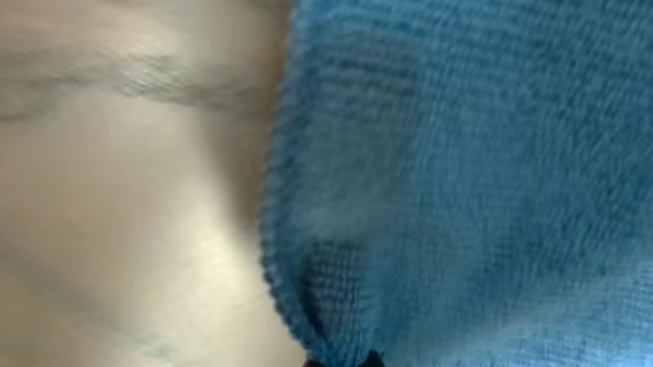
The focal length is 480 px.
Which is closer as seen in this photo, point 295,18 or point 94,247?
point 295,18

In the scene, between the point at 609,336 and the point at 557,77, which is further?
the point at 609,336

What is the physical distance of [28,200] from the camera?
8.4 centimetres

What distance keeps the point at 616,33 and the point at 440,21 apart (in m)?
0.023

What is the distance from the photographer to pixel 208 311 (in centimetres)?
9.4

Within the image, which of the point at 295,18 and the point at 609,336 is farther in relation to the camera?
the point at 609,336

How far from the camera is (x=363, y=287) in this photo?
3.10 inches

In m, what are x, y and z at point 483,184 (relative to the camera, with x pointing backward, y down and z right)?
(-0.072, 0.000, 0.024)

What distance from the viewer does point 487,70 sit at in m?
0.064

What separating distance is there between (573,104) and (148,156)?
0.064 metres

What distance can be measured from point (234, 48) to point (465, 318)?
0.193ft

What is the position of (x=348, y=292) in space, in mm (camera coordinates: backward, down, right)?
(-79, 18, 4)

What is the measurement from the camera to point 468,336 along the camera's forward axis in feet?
0.280

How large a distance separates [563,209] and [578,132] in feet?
0.041

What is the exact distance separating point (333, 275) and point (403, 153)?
0.076 ft

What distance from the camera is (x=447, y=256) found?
0.077 metres

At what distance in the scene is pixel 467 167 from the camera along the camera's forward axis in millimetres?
70

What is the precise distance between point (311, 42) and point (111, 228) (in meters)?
0.050

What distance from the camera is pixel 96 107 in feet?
0.245

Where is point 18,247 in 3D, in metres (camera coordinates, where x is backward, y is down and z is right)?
(-0.089, 0.012, -0.057)

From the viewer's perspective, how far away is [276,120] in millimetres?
72
